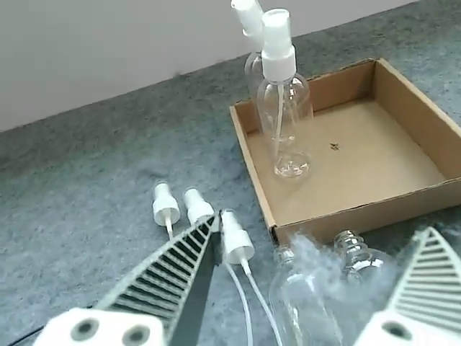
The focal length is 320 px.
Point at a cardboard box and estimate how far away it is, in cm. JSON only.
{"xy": [383, 147], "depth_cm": 28.5}
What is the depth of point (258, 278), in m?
0.237
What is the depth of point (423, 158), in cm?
26.7
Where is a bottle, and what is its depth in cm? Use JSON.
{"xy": [284, 93], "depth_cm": 22.4}
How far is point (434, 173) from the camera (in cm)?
25.5
